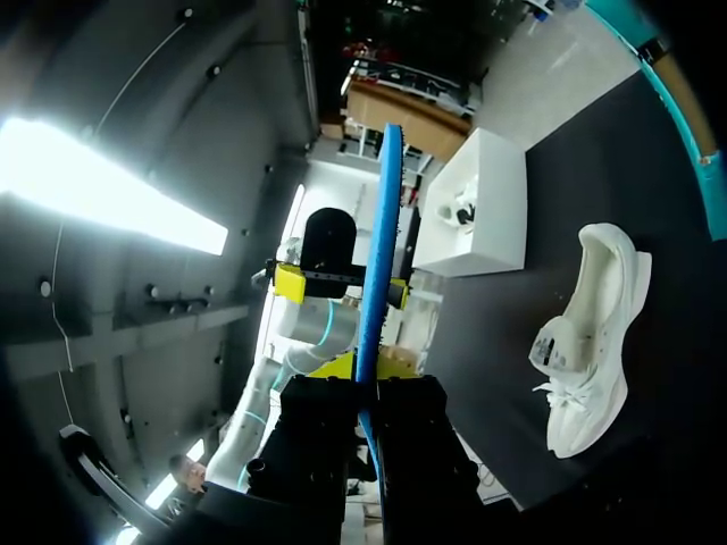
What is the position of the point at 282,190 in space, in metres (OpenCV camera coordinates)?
(-1.768, -1.651, 4.739)

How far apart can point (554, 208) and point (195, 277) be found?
4013 millimetres

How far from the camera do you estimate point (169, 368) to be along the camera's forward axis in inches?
99.43

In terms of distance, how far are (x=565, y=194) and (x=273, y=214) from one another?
16.562 ft

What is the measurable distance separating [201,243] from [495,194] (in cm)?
225.1

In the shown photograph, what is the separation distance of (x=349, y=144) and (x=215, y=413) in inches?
267.85

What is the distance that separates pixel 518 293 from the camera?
42.0 cm

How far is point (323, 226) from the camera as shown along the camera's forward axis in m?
0.288

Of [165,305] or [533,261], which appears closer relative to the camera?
[533,261]

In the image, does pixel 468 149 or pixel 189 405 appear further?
pixel 189 405

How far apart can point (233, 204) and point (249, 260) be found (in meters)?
1.318

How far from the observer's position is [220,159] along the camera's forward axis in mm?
2881

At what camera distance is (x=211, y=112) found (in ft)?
7.147

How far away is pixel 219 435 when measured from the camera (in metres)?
3.084

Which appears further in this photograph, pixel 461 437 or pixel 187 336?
pixel 187 336

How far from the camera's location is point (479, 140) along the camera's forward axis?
0.430 meters

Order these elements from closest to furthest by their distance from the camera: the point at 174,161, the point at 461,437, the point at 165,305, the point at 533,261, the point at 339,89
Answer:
the point at 533,261, the point at 461,437, the point at 174,161, the point at 165,305, the point at 339,89

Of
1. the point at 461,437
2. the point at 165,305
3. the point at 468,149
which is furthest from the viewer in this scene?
the point at 165,305

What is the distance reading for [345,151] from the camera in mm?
4872

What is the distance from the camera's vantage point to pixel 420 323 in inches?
122.99

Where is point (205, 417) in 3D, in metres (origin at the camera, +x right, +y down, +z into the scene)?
(-3.379, 3.159, 3.494)

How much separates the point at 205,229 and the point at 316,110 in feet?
11.646

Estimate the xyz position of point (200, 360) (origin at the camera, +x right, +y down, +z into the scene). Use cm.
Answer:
(-306.9, 173.1, 347.3)
